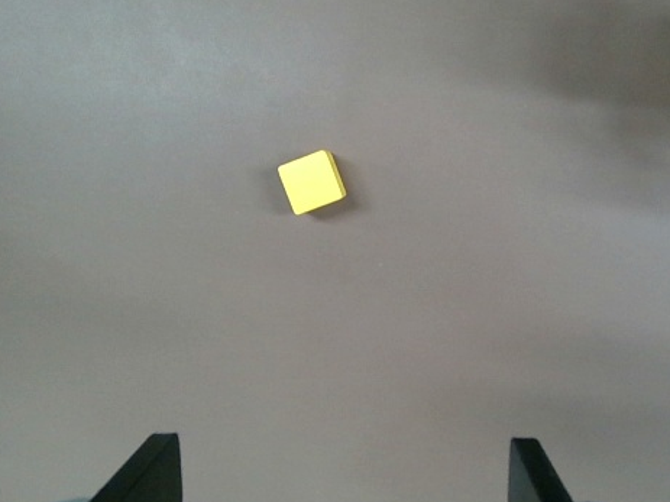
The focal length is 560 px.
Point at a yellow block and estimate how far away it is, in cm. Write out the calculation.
Pixel: (310, 181)
Opposite edges: (285, 192), (339, 172)
Apparent size = sqrt((339 - 285)^2 + (192 - 172)^2) = 58 px
Real size ≈ 5.5 cm
Distance = focal length * real size / apparent size = 560 * 5.5 / 58 = 53.1 cm
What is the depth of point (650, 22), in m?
0.55
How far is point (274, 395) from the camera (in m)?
0.61
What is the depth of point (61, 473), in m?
0.64
